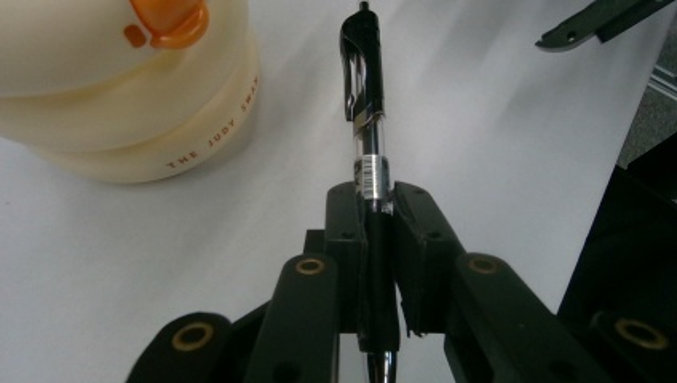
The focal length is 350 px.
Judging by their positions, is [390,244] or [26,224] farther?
[26,224]

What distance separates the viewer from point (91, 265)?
141 mm

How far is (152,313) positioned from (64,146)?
0.237 ft

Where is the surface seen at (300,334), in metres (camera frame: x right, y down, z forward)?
(-0.006, 0.022, 0.053)

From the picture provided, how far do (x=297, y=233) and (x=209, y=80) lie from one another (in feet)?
0.236

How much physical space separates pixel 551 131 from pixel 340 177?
0.376 ft

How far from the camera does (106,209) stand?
5.83 inches

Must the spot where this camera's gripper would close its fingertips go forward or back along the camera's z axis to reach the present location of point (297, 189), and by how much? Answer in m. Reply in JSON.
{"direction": "forward", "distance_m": 0.045}

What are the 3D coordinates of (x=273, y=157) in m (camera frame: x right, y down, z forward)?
(-0.030, -0.016, 0.162)

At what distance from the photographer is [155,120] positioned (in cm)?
10.8

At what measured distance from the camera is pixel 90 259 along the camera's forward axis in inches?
5.58

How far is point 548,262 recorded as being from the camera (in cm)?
16.0

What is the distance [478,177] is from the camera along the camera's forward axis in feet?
0.554

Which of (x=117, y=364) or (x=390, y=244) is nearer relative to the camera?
(x=390, y=244)

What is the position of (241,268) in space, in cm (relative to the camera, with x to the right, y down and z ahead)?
(-4.1, 3.3, 14.7)

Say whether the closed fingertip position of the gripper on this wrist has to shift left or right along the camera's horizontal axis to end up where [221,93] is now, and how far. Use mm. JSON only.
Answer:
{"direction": "left", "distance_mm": 54}

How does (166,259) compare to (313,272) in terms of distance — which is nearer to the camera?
(313,272)

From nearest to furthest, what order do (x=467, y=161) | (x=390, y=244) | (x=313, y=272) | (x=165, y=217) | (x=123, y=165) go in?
(x=313, y=272), (x=390, y=244), (x=123, y=165), (x=165, y=217), (x=467, y=161)

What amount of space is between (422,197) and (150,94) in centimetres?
8.3

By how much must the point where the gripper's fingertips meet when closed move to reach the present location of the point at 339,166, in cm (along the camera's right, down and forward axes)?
(-0.9, -1.9, 5.0)

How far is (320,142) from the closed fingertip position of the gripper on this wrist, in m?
0.064

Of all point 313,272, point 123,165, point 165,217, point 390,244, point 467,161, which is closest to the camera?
point 313,272

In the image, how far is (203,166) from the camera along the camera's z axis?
15.8cm

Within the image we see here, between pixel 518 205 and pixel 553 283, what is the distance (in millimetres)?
38

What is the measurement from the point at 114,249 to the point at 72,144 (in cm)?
5.7

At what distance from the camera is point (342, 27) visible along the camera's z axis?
0.122 meters

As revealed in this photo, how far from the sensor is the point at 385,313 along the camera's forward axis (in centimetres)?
8.1
